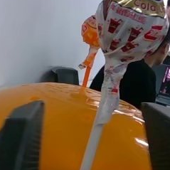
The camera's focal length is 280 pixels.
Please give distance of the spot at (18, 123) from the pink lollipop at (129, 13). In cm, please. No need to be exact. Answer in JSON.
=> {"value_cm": 7}
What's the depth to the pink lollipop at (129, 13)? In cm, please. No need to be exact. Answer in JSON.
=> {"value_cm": 12}
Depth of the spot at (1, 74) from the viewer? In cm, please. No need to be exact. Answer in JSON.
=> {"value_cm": 92}
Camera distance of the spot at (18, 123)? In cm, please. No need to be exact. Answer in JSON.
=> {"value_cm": 8}
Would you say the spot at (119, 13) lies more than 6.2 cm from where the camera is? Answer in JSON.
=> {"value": true}
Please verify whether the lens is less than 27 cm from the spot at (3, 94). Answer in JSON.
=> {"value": true}
